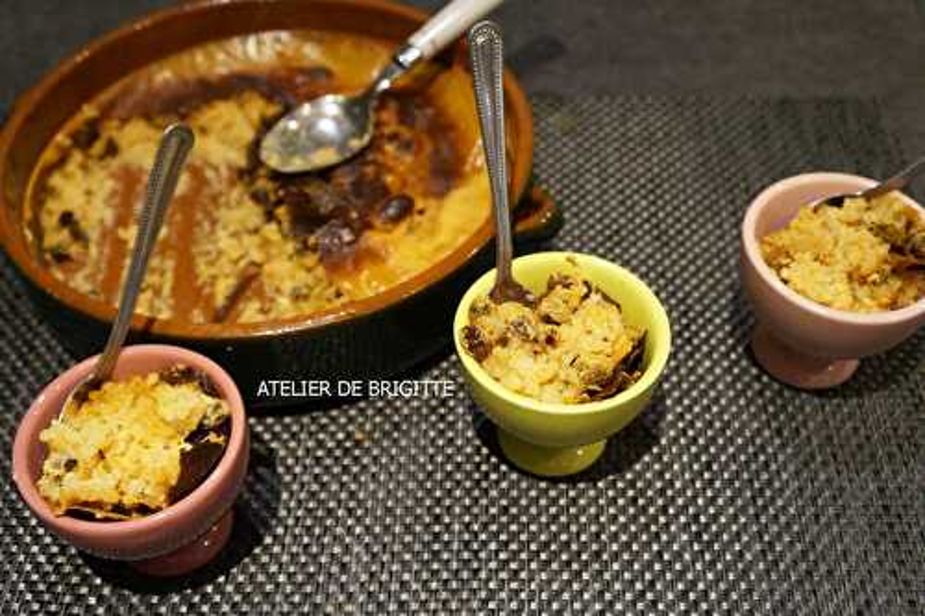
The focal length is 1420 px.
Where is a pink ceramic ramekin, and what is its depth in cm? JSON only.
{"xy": [161, 528], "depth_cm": 49.8}
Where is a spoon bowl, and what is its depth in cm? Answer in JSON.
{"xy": [319, 134], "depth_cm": 67.9}
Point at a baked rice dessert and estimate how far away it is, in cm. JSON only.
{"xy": [248, 202], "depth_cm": 66.0}
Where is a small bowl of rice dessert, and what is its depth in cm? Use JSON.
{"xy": [137, 459], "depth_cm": 50.8}
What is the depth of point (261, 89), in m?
0.704
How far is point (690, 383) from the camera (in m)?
0.614
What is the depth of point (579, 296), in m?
0.549
